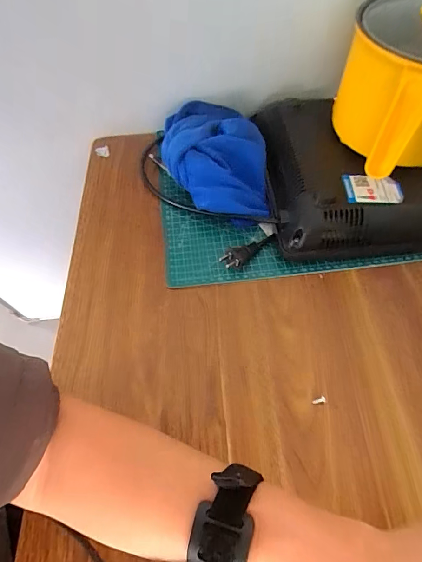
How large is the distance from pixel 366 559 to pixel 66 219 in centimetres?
72.7

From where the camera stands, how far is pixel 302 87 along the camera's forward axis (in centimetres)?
53.1

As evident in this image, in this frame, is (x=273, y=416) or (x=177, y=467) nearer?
(x=177, y=467)

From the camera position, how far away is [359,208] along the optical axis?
0.402 m

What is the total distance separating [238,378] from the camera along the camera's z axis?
35.5 centimetres

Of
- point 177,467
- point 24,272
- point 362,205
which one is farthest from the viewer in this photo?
point 24,272

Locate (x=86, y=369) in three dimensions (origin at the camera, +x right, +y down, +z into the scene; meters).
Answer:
(-0.125, 0.090, 0.358)

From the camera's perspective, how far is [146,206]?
49.7cm

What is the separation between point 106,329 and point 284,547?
0.856 ft

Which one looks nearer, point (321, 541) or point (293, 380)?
point (321, 541)

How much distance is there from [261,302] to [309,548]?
9.22 inches

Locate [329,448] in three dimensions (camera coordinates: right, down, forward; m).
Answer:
(0.106, 0.151, 0.319)

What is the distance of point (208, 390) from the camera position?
34.8 cm

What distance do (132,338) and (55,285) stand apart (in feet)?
1.920

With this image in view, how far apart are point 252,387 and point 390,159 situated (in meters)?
0.275

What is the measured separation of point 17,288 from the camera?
88.4 centimetres

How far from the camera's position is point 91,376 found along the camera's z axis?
35.3 centimetres

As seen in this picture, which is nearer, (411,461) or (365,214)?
(411,461)

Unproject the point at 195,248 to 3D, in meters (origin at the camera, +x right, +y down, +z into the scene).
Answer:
(-0.019, -0.040, 0.442)

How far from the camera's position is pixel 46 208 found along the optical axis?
738 millimetres

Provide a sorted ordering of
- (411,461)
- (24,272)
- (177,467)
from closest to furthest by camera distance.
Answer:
1. (177,467)
2. (411,461)
3. (24,272)

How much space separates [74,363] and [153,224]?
205 millimetres

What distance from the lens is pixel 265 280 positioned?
1.352 ft
